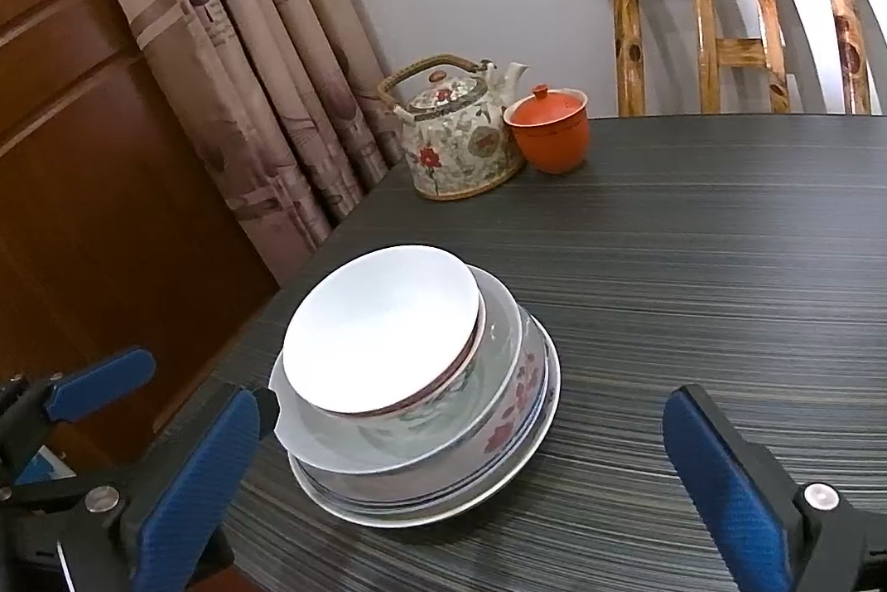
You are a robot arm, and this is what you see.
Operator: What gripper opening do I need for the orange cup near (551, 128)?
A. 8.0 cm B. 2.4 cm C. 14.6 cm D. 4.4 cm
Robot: A
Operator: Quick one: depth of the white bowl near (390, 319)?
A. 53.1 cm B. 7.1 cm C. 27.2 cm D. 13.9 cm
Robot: C
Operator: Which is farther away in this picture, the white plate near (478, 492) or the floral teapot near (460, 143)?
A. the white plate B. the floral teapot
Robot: B
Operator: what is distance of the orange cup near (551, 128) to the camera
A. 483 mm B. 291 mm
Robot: A
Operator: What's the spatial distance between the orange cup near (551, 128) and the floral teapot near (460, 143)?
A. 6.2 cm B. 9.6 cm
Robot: B
